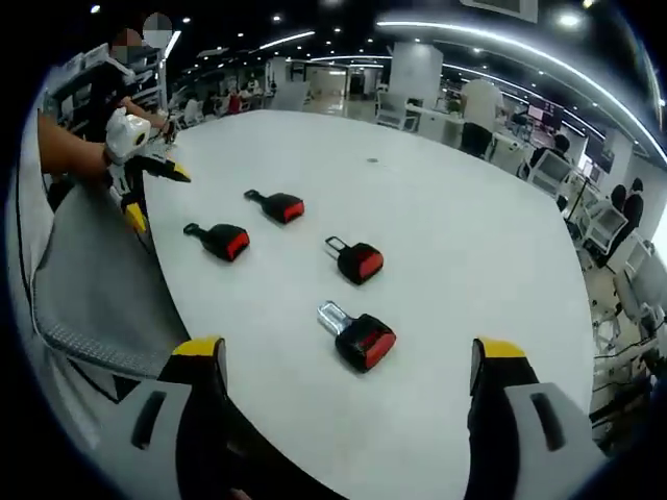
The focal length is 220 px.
- How far is pixel <222, 279> from me, looking through this camera (mm)? Format: JSON
- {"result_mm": 279}
- Give the depth of pixel <427, 278> relative to the camera. I need it in mm. Format: JSON
- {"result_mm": 307}
- Who's farther from the camera here, pixel <250, 293> or pixel <252, 231>? Format: JSON
- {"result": "pixel <252, 231>"}
- For pixel <435, 240> and pixel <255, 357>, whose distance to the camera is larger? Format: JSON
- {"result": "pixel <435, 240>"}
- What's the depth of pixel <406, 341> in this frame (mm)? Format: JSON
- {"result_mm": 232}
- How far would I have to move to get from pixel <435, 240> to pixel <427, 278> in a straight line (mm)? Format: JSON
- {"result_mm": 104}
- Between pixel <250, 293> and pixel <222, 279>, how far is it (mm)? Format: JSON
- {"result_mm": 53}
